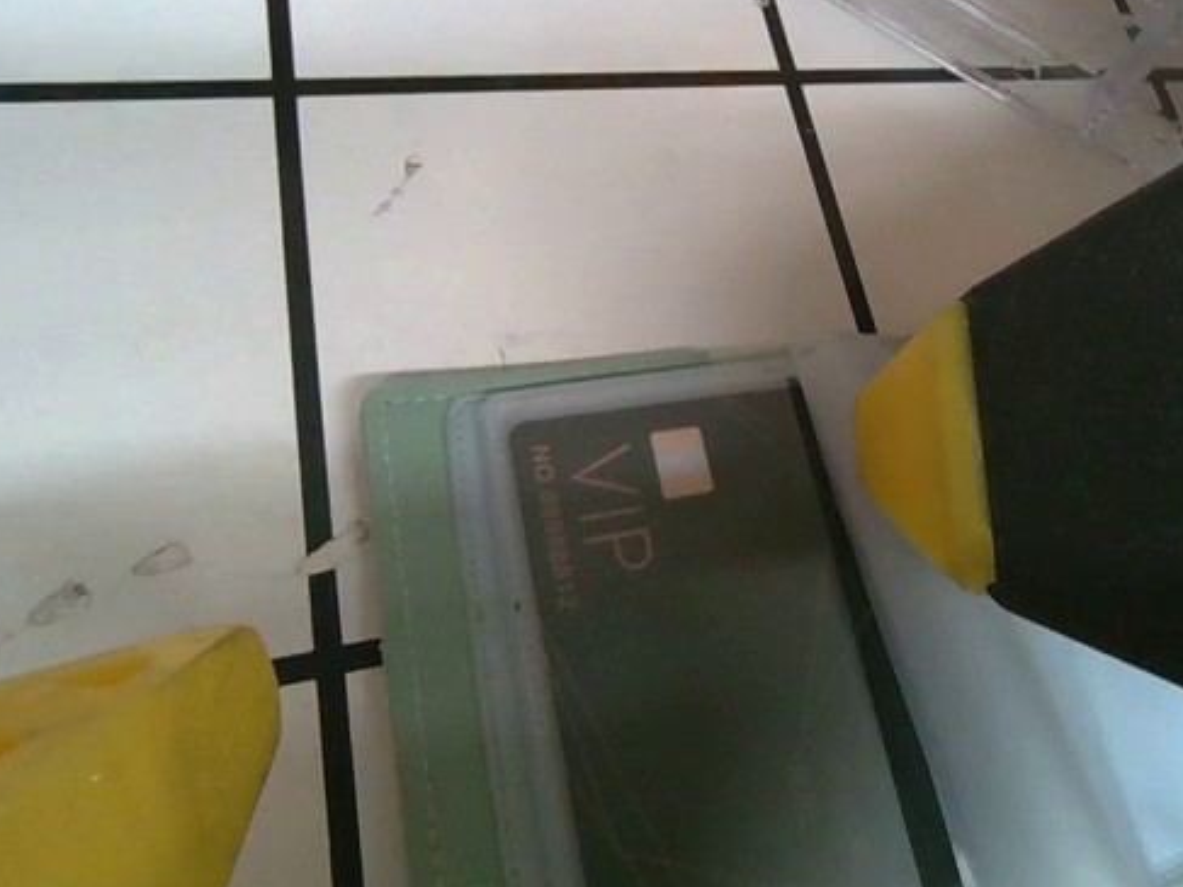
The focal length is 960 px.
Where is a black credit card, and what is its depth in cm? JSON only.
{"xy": [746, 771], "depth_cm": 13.8}
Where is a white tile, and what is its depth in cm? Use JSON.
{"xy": [125, 390], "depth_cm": 14.4}
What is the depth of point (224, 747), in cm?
8.6
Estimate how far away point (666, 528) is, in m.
0.148
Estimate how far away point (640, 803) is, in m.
0.132
